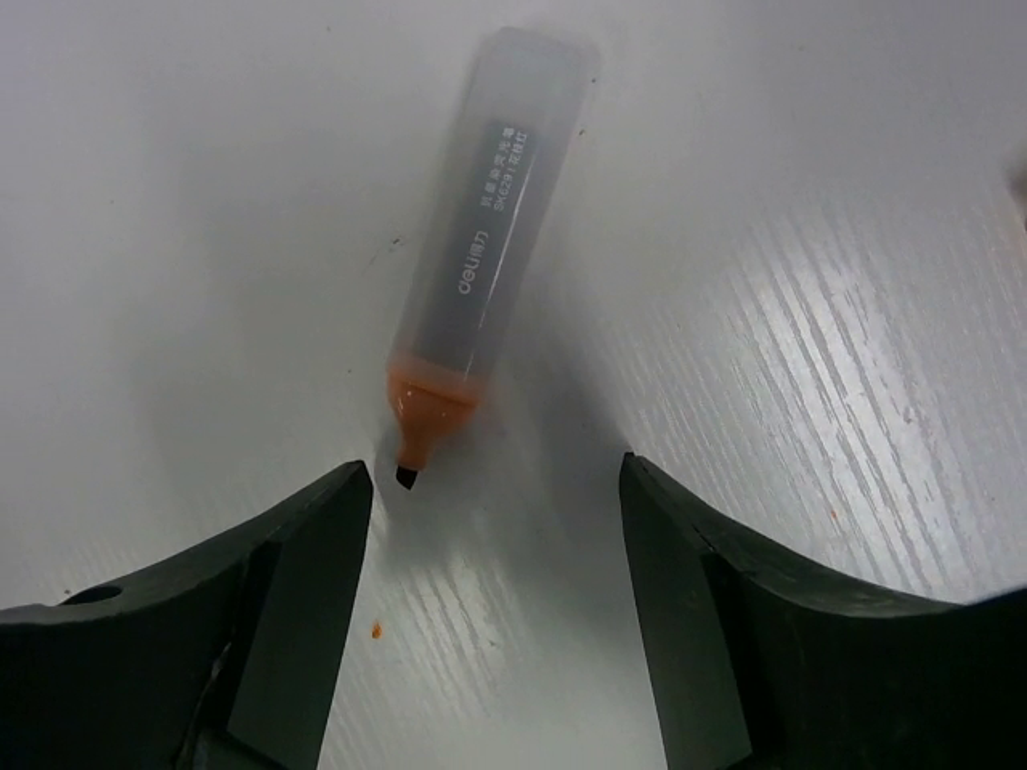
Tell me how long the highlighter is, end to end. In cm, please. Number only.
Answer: 10.6
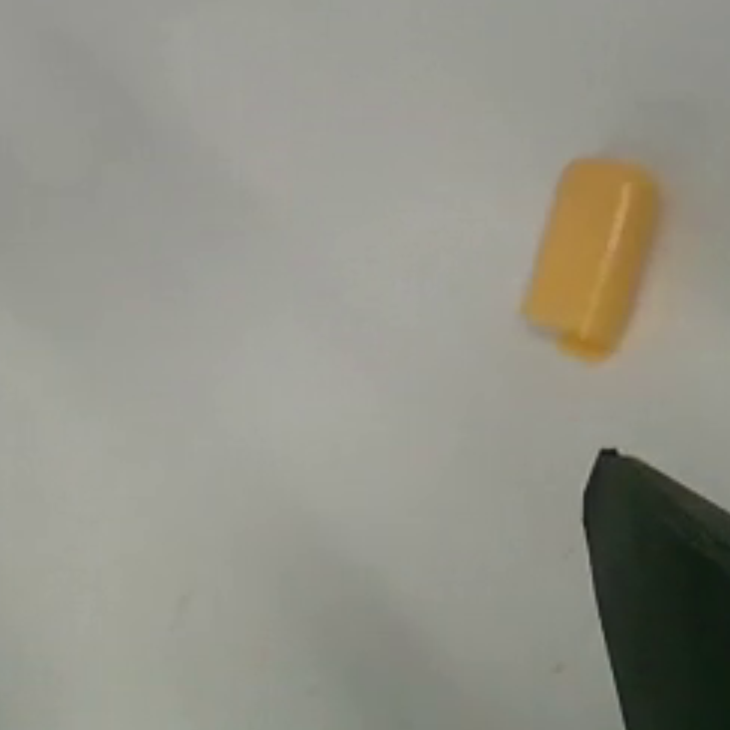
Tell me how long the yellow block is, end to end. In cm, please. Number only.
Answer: 4.4
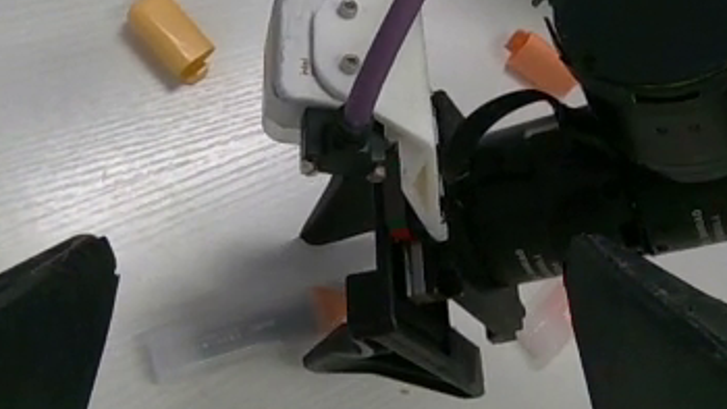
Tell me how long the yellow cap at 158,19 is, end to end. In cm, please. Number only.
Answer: 4.6
